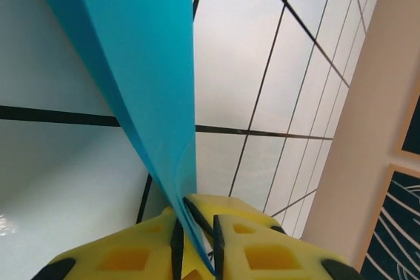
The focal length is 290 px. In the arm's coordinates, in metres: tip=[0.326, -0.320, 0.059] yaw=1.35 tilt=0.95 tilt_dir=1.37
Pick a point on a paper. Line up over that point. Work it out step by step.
Paper: at (136, 52)
Going straight down, the gripper lands at: (102, 174)
Error right in the image ~ 0.017 m
Error up in the image ~ 0.048 m
Image right, in the arm's axes = (cos(yaw), sin(yaw)) = (cos(1.35), sin(1.35)) = (0.219, 0.976)
Image up, in the arm's axes = (-sin(yaw), cos(yaw)) = (-0.976, 0.219)
Move = error right * image right + error up * image up = 0.017 * (0.219, 0.976) + 0.048 * (-0.976, 0.219) = (-0.043, 0.027) m
Goal = tip + move = (0.326, -0.320) + (-0.043, 0.027) = (0.283, -0.293) m
Length of the move = sqrt((-0.043)**2 + 0.027**2) = 0.051 m
Already lined up (within 0.02 m)? 0.051 >= 0.02, so no
